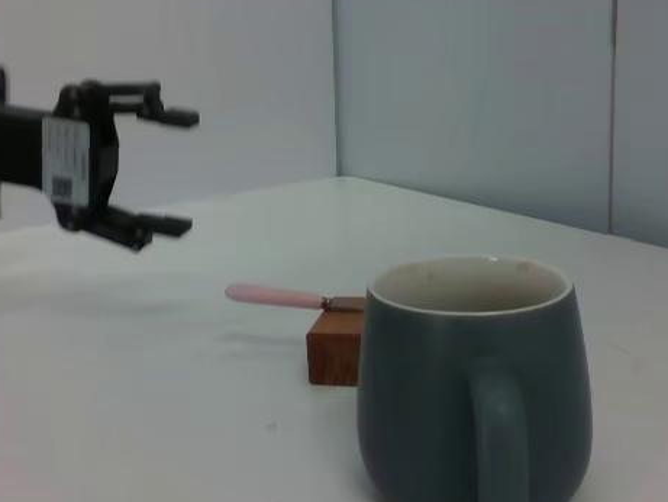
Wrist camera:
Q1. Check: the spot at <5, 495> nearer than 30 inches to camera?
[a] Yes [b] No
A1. a

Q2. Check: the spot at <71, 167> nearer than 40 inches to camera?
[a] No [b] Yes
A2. b

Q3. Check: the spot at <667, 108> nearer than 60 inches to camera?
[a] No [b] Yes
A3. b

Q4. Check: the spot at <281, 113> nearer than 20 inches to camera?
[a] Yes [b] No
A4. b

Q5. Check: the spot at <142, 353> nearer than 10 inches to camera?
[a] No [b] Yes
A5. a

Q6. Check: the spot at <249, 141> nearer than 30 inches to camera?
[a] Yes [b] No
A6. b

